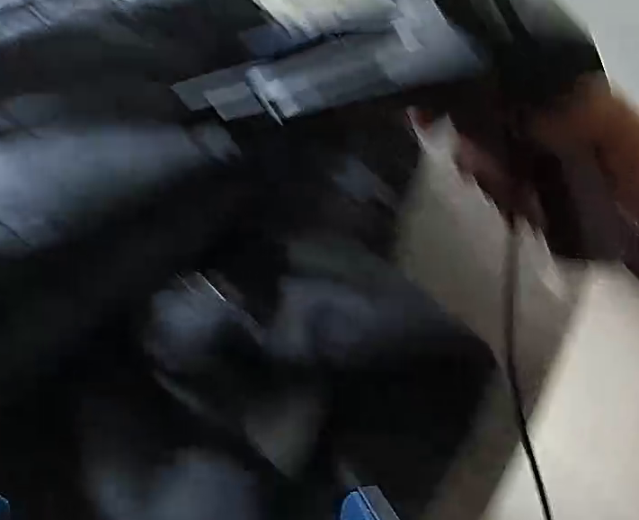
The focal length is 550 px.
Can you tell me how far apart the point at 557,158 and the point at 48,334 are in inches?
7.32

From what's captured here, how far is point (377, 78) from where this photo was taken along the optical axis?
0.177 m

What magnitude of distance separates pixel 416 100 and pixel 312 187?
0.272ft

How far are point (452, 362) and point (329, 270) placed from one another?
2.58 inches

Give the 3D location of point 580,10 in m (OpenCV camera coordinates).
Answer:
(0.939, -0.861, 1.607)

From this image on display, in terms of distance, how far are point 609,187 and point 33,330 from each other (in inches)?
8.18

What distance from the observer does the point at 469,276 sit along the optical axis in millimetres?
342

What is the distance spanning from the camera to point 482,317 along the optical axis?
0.322m

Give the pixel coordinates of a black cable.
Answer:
(527, 446)

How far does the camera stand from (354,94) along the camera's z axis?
0.180m

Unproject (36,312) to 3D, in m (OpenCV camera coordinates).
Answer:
(-0.086, 0.015, 0.153)

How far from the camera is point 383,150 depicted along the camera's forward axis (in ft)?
0.921

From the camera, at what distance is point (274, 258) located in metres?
0.224

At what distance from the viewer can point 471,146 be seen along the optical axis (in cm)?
20.2

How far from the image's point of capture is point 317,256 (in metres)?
0.231
